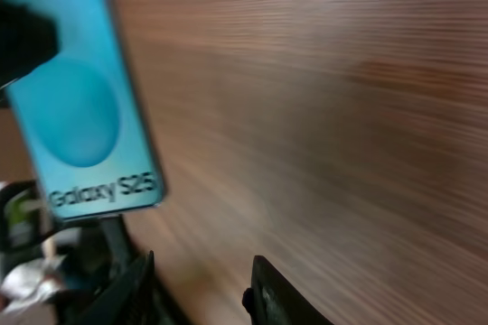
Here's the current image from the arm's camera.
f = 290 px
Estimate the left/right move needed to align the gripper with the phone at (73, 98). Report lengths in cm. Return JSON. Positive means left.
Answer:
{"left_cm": 6.0}
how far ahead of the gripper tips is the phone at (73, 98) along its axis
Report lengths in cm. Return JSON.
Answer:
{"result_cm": 6.3}
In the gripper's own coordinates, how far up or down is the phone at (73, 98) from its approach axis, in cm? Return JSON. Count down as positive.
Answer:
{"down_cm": -4.1}
